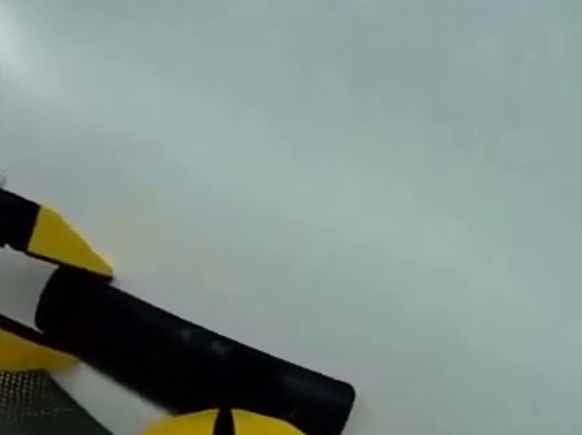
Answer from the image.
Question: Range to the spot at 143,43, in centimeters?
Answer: 22.0cm

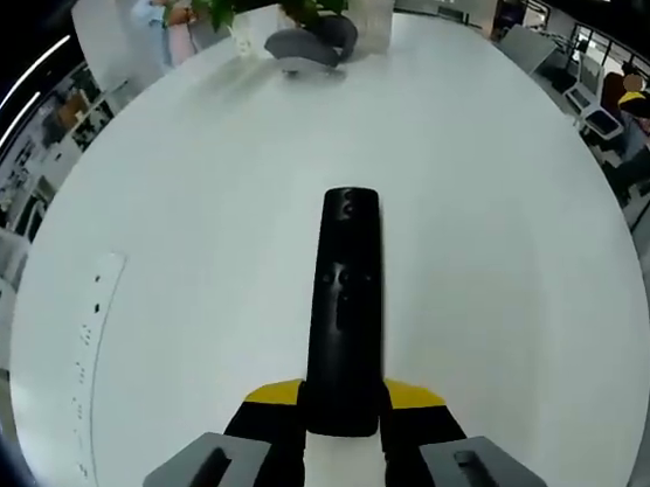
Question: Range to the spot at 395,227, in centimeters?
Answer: 16.3cm

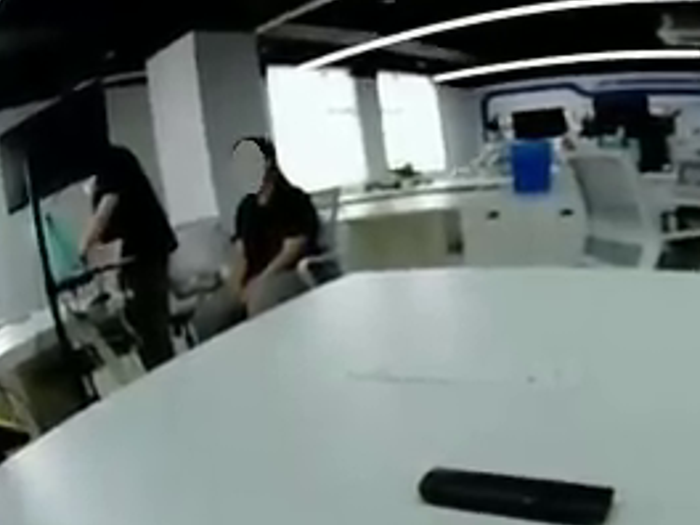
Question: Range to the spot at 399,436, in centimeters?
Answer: 51.5cm

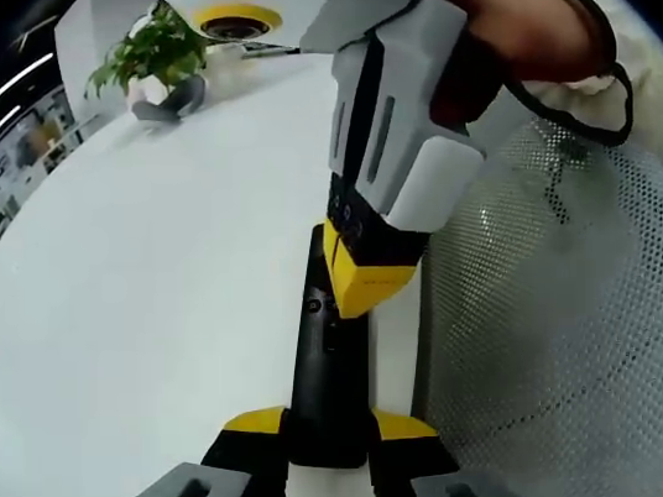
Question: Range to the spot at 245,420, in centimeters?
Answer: 7.9cm

